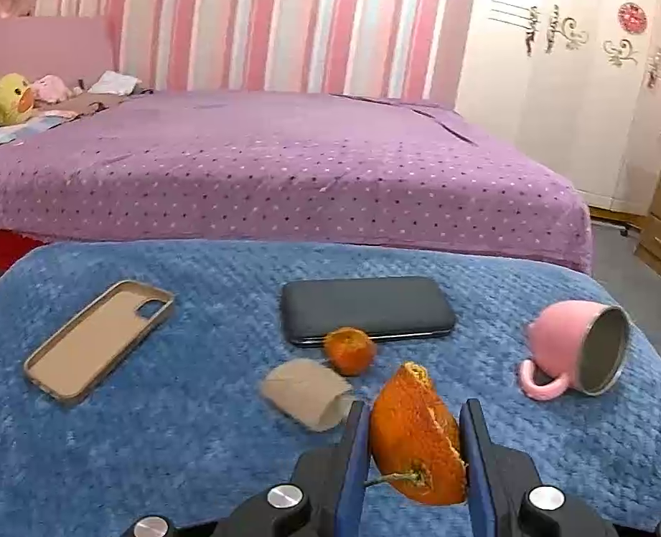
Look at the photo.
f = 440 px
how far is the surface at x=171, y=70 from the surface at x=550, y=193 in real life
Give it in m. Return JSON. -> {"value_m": 2.53}
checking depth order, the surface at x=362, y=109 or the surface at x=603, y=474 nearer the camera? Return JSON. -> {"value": "surface at x=603, y=474"}
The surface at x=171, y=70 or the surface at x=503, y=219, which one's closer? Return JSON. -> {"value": "surface at x=503, y=219"}
